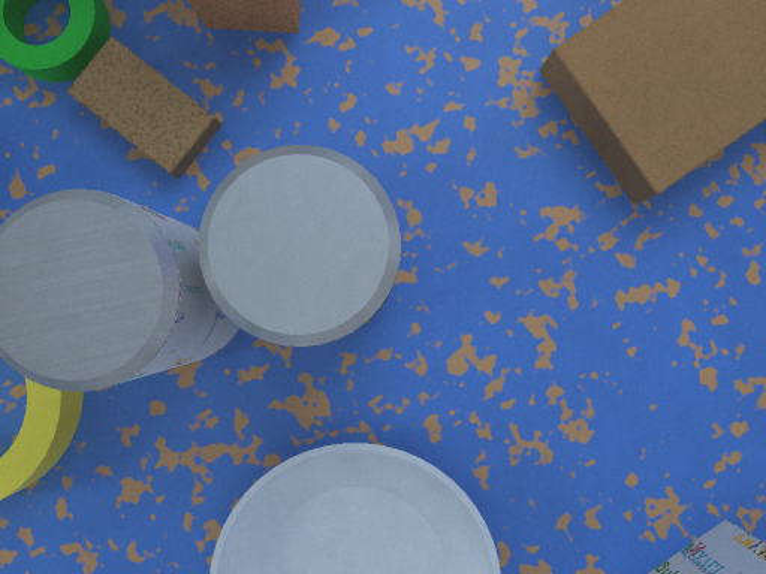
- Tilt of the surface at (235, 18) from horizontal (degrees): 90
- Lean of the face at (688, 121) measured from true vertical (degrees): 90
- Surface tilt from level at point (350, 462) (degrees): 34
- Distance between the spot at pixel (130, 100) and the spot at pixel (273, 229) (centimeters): 15.5
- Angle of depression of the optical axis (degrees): 88
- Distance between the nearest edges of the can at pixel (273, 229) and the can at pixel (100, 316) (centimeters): 0.7
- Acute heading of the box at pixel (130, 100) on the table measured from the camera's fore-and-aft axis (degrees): 47
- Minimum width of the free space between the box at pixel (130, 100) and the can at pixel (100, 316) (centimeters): 2.4
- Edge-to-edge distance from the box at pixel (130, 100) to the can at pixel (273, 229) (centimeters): 5.2
